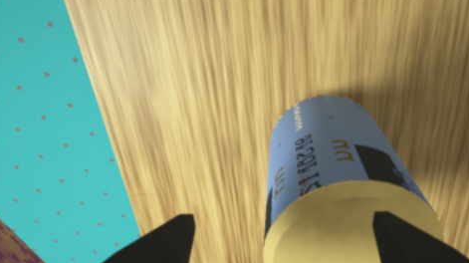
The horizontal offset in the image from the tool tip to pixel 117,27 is 10 centimetres left.
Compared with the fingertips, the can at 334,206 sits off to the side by 2 centimetres right.
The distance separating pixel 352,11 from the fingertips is 14 centimetres.
